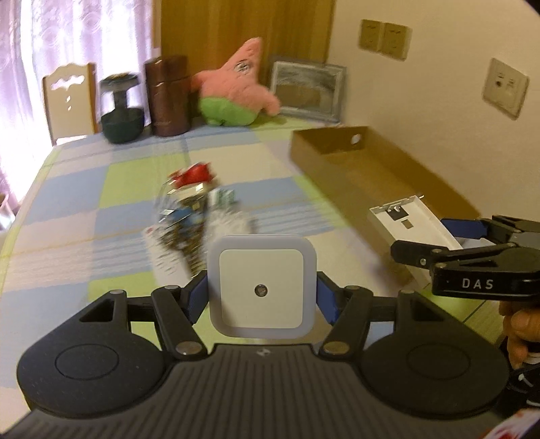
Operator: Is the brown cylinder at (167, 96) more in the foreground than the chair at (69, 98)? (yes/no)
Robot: yes
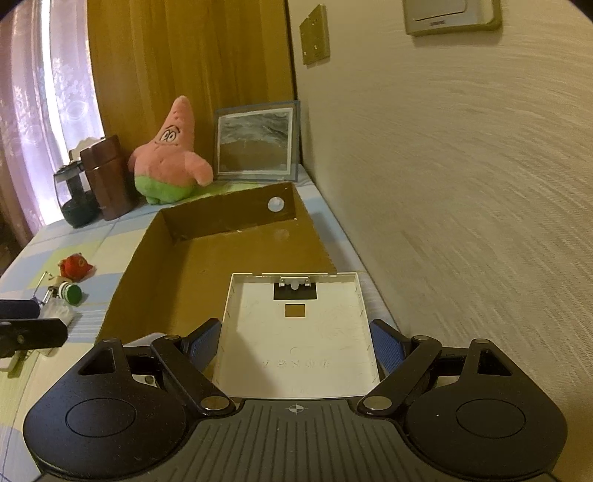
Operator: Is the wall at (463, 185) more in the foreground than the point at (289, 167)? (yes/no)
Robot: yes
